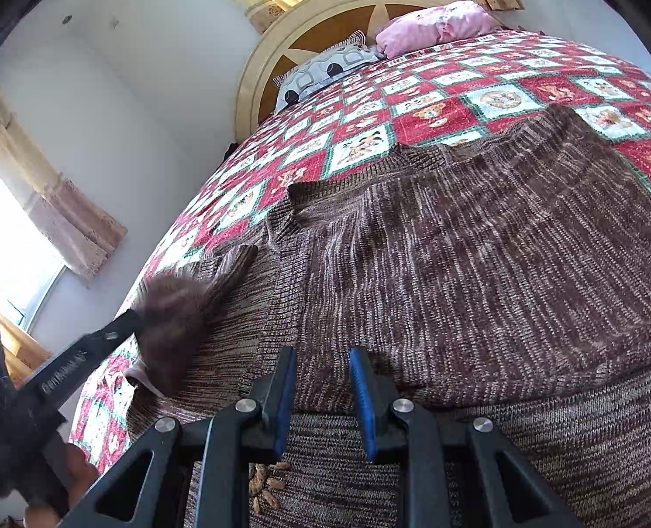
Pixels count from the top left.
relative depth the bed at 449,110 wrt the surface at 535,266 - 16 cm.
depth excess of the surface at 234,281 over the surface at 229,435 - 17 cm.
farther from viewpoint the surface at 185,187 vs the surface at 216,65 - The surface at 185,187.
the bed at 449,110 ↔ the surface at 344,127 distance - 18 cm.
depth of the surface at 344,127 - 39 cm.
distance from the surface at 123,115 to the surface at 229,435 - 224 cm.
